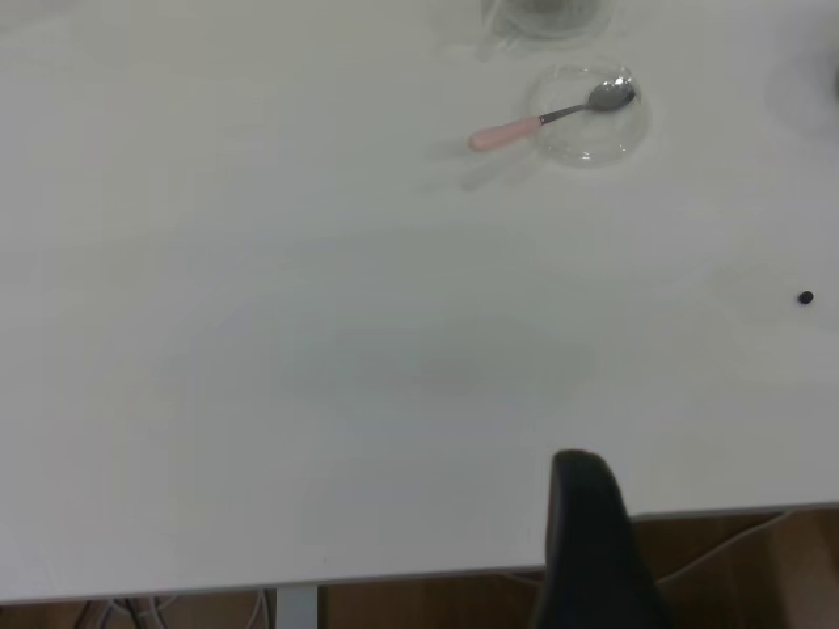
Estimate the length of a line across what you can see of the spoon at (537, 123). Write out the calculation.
Real size ≈ 12.8 cm
Edges: (474, 149), (632, 87)
Apparent size = sqrt((632 - 474)^2 + (149 - 87)^2) = 170 px
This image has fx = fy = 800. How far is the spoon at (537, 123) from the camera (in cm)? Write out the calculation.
Distance = focal length * real size / apparent size = 800 * 12.8 / 170 = 60.2 cm
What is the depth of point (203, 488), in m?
0.476
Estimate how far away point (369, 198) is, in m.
0.559
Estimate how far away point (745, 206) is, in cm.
54.6
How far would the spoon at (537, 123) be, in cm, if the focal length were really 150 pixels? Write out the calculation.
Distance = focal length * real size / apparent size = 150 * 12.8 / 170 = 11.3 cm
